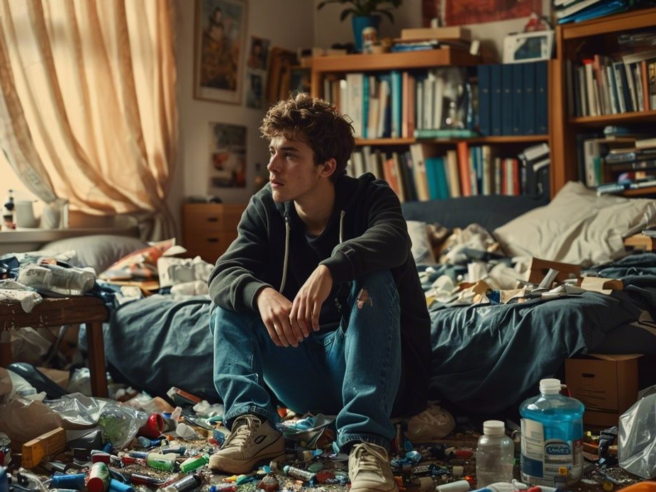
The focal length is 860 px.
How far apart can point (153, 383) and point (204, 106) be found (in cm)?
199

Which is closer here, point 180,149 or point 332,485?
point 332,485

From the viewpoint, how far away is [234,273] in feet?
7.43

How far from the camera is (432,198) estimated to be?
14.3 feet

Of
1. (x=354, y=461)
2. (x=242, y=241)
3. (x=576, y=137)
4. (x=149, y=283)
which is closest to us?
(x=354, y=461)

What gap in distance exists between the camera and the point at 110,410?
2.47 metres

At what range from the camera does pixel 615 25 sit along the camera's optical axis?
3634mm

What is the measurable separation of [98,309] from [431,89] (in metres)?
2.20

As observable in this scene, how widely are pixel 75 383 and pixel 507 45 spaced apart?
8.77 feet

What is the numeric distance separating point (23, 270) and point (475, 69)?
2584 millimetres

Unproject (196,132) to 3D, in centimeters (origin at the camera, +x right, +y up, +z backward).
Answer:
(-69, 59, -447)

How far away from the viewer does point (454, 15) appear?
4.56 metres

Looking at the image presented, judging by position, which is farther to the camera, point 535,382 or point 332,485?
point 535,382

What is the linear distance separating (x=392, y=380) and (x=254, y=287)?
42cm

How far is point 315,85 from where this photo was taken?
4.48 meters

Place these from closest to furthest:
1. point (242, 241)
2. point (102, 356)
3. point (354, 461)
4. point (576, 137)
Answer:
point (354, 461), point (242, 241), point (102, 356), point (576, 137)

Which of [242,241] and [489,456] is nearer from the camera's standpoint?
[489,456]

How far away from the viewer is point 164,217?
4155 millimetres

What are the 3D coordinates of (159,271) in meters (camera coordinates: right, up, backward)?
(-0.66, -0.10, -3.38)

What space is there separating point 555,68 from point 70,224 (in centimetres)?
231

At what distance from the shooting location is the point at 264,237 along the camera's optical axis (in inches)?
95.7

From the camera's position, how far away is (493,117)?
4.17 m

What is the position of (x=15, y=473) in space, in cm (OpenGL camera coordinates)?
(-77, -56, -208)
